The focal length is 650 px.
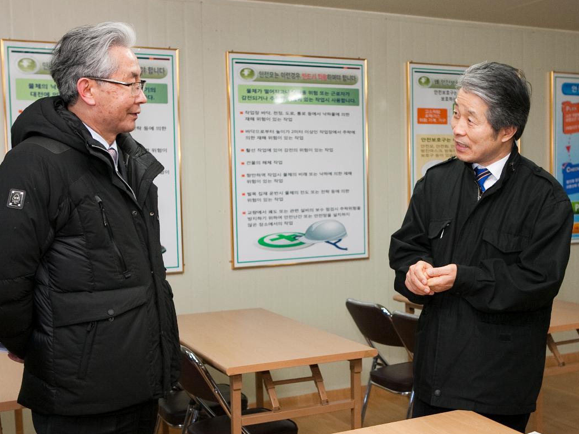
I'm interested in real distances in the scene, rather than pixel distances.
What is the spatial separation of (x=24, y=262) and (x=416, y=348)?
113cm

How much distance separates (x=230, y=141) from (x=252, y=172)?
0.24 metres

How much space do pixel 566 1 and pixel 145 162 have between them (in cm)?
360

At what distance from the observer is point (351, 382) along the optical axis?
2570 mm

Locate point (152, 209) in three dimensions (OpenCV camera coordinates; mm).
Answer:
(-386, -21, 1819)

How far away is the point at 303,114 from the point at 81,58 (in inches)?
105

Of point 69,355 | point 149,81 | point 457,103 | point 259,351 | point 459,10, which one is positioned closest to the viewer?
point 69,355

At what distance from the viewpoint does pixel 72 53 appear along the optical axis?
5.42 feet

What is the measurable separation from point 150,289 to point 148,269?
0.05m

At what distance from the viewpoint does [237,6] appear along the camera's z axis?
4031 mm

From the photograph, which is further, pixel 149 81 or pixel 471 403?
pixel 149 81

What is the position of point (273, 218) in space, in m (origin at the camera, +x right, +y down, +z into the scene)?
(-0.10, 0.01, 4.16)

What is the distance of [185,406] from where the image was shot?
2974 millimetres

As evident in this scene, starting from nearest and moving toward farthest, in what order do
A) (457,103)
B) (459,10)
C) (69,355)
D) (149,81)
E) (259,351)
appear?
(69,355) → (457,103) → (259,351) → (149,81) → (459,10)

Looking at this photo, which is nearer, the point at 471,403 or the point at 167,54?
the point at 471,403

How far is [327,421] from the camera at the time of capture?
13.1 ft

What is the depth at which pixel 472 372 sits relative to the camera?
1.77 meters

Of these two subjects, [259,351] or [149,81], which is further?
[149,81]

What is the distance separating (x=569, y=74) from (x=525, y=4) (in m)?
1.06

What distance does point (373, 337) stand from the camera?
360 centimetres

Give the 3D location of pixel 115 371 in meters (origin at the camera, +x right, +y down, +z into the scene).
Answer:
(-0.43, 0.38, 1.59)

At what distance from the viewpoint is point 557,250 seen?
176 cm

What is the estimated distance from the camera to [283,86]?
163 inches
